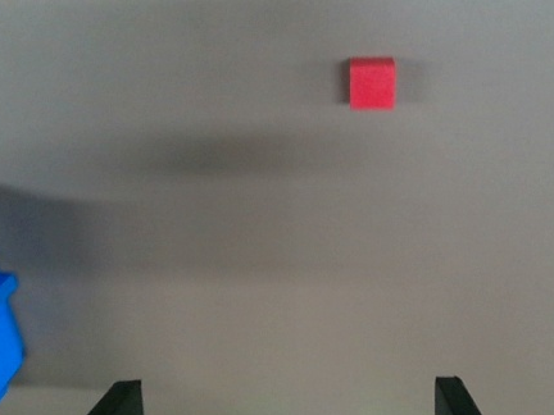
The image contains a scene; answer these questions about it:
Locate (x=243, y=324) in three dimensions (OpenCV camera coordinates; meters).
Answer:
(-0.037, 0.130, 0.555)

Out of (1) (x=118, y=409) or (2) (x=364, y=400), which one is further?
(2) (x=364, y=400)

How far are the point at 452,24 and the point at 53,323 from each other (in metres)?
0.532

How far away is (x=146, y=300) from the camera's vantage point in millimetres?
560

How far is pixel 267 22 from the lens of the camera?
0.400 meters

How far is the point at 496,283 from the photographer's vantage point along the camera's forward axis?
47.8cm

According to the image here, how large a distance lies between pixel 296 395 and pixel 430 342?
0.577 ft

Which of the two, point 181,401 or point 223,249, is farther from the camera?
point 181,401

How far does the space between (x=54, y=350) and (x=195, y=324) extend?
19.0cm

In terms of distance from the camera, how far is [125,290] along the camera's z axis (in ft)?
1.832

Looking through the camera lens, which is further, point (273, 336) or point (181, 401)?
point (181, 401)

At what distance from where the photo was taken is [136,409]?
15.2 centimetres

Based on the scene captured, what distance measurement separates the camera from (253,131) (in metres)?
0.446

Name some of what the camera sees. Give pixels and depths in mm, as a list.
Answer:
- red cube (372,82): 377 mm

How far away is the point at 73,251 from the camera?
1.785 ft

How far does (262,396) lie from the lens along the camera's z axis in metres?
0.604

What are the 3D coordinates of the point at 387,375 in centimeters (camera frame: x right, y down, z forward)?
(12.7, 19.3, 55.7)

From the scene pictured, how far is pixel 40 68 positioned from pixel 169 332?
305 mm
